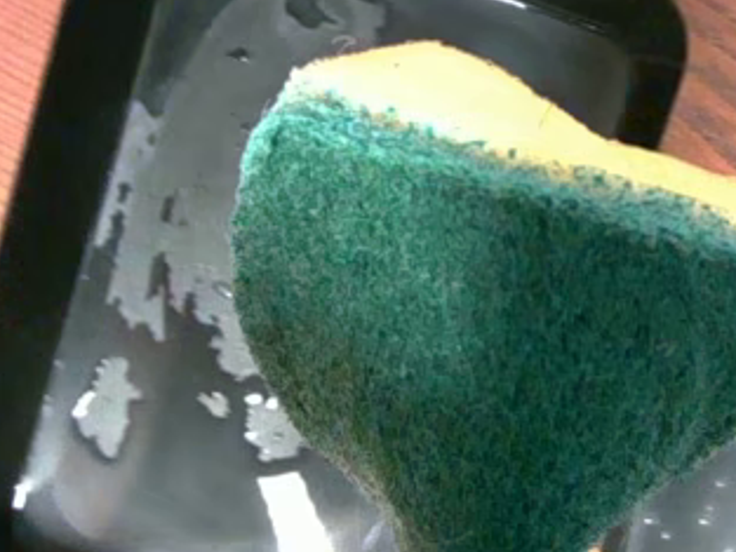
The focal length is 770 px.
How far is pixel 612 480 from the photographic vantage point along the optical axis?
2.67 inches

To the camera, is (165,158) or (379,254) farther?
(165,158)

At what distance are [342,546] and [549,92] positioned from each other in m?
0.183

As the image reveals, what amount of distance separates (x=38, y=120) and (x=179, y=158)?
49mm

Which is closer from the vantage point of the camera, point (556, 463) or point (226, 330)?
point (556, 463)

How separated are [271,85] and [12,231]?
0.318 ft

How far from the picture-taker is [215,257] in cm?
28.8

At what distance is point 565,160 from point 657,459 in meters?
0.029

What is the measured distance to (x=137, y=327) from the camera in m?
0.293

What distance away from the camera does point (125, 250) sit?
0.292m

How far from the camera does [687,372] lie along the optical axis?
6.5 cm

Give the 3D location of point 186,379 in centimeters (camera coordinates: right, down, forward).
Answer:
(-6.5, 3.8, 29.2)

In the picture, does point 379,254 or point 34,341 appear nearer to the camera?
point 379,254

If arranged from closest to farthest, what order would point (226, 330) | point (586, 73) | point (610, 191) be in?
point (610, 191), point (586, 73), point (226, 330)

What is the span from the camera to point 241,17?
0.283 m

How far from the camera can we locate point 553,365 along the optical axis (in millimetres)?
65

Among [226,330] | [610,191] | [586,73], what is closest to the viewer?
[610,191]

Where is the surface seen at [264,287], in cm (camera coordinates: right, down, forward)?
(-0.9, 0.1, 7.4)

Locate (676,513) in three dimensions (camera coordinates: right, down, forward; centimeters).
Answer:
(11.4, 8.8, 26.6)

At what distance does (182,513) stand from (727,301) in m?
0.267

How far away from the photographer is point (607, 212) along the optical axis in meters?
0.062

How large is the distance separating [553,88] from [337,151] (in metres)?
0.220

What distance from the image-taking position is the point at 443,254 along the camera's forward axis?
2.60 inches
